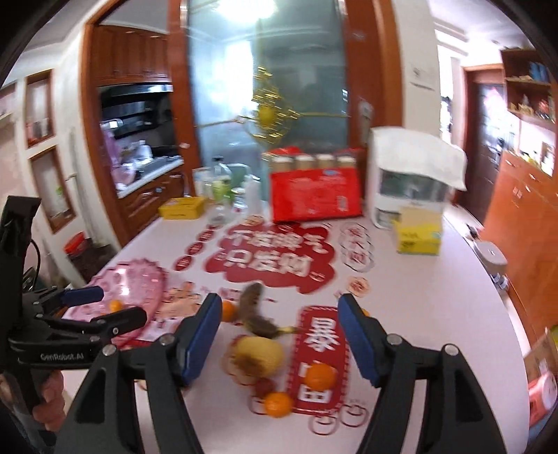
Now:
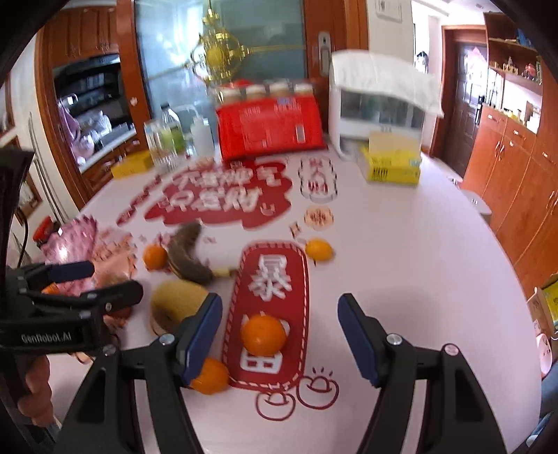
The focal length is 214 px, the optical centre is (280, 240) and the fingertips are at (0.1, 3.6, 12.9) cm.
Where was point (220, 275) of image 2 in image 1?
[283, 331]
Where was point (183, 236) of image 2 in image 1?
[249, 296]
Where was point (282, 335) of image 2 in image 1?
[330, 377]
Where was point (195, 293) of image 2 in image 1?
[265, 345]
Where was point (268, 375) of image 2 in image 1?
[319, 404]
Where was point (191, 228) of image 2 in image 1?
[254, 289]
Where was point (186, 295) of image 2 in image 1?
[258, 347]
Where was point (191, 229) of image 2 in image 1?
[255, 290]
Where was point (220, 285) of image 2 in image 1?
[283, 338]
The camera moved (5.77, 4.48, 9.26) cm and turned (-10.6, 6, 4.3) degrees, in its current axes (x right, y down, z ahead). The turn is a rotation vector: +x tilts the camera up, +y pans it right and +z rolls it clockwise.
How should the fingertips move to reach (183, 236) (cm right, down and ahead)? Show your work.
In image 1: (249, 296)
Lens distortion: too large to triangulate
Depth ≈ 31.0 cm
Right of the camera ≈ -15.0 cm
Down from the camera ≈ -0.7 cm
From the fingertips = (right, down, depth) − fingertips = (-15.0, -0.7, 31.0) − (0.1, 3.6, 12.9) = (-15.1, -4.3, 18.1) cm
If I closed now, would that point be between the fingertips? no
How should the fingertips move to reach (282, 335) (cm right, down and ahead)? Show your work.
In image 1: (330, 377)
Lens distortion: too large to triangulate
Depth ≈ 19.4 cm
Right of the camera ≈ 0.3 cm
Down from the camera ≈ 9.3 cm
From the fingertips = (right, down, depth) − fingertips = (0.3, 9.3, 19.4) − (0.1, 3.6, 12.9) = (0.2, 5.7, 6.5) cm
If I closed now, would that point be between the fingertips? no
